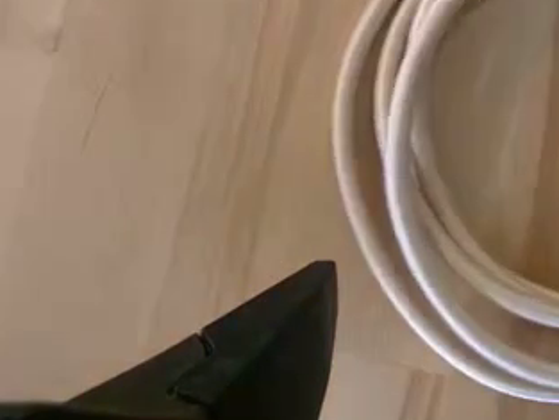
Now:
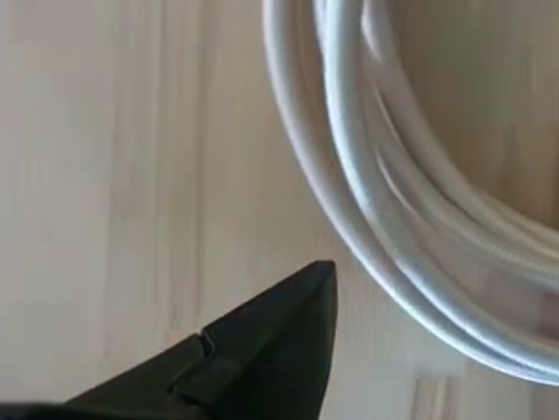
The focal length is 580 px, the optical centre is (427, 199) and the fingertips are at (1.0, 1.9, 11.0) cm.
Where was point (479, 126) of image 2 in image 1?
[478, 190]
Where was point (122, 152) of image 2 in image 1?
[198, 180]
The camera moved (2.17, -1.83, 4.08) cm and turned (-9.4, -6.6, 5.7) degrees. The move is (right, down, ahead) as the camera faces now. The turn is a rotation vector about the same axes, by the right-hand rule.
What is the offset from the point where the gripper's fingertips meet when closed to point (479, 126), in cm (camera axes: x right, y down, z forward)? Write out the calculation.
Same point in image 1: (478, 190)
Lens distortion: small
With the camera's turn undone = (478, 190) rotated by (9.4, 6.6, -5.7) degrees = (542, 84)
Disparity in x = 542 - 479 = 63 px
Pixels from centre = 542 - 427 = 115 px
Depth = (focal length * move right - pixels from centre * move ahead) / disparity = (580 * 2.17 - 115 * 4.08) / 63 = (1258.6 - 469.2) / 63 = 789.4 / 63 = 12.5 cm
Right of the camera = (x - centre x) * depth / focal length = (479 - 427) * 12.5 / 580 = 1.1 cm
Down from the camera = (y - centre y) * depth / focal length = (126 - 199) * 12.5 / 580 = -1.6 cm
From the fingertips = (right, down, depth) - fingertips = (1.1, -1.6, 12.5) - (1.0, 1.9, 11.0) = (0.1, -3.5, 1.5) cm
If I closed now, would that point be between the fingertips? no
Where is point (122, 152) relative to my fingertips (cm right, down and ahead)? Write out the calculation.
Same point in image 1: (198, 180)
Lens distortion: small
With the camera's turn undone = (198, 180) rotated by (9.4, 6.6, -5.7) degrees = (264, 105)
Disparity in x = 264 - 122 = 142 px
Pixels from centre = 264 - 427 = -163 px
Depth = (focal length * move right - pixels from centre * move ahead) / disparity = (580 * 2.17 - (-163) * 4.08) / 142 = (1258.6 - (-665.04)) / 142 = 1923.64 / 142 = 13.5 cm
Right of the camera = (x - centre x) * depth / focal length = (122 - 427) * 13.5 / 580 = -7.1 cm
Down from the camera = (y - centre y) * depth / focal length = (152 - 199) * 13.5 / 580 = -1.1 cm
From the fingertips = (right, down, depth) - fingertips = (-7.1, -1.1, 13.5) - (1.0, 1.9, 11.0) = (-8.1, -3.0, 2.5) cm
If I closed now, would that point be between the fingertips? no
